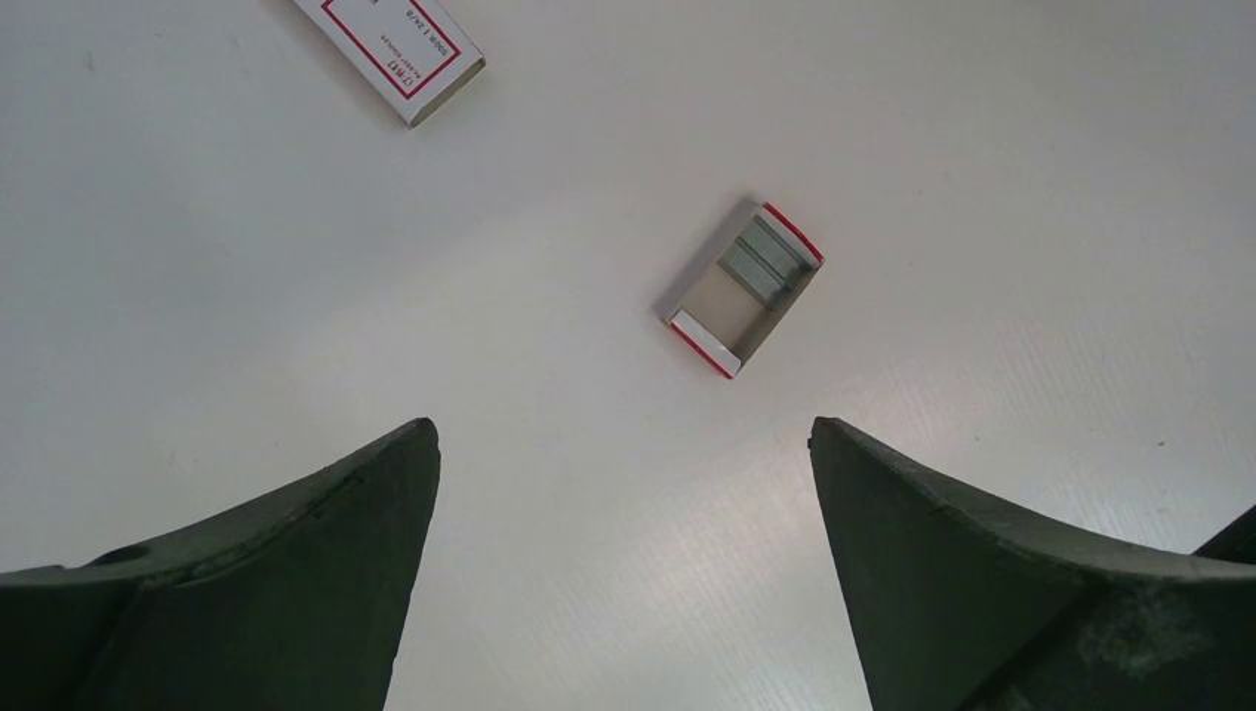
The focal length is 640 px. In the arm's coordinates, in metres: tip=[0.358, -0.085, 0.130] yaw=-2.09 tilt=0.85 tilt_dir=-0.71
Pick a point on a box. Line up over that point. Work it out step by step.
Box: pixel (399, 37)
Where the gripper would land: (568, 386)
Error right in the picture ≈ -0.063 m
Error up in the picture ≈ 0.130 m
Picture right, in the arm's axes = (cos(yaw), sin(yaw)) = (cos(-2.09), sin(-2.09)) = (-0.496, -0.868)
Picture up, in the arm's axes = (-sin(yaw), cos(yaw)) = (0.868, -0.496)
Move = error right × picture right + error up × picture up = -0.063 × (-0.496, -0.868) + 0.130 × (0.868, -0.496) = (0.144, -0.010) m
Target = tip + move = (0.358, -0.085) + (0.144, -0.010) = (0.502, -0.095) m
Length of the move = √(0.144² + (-0.010)²) = 0.144 m
Lined up before moving (within 0.02 m)? 0.144 ≥ 0.02, so no
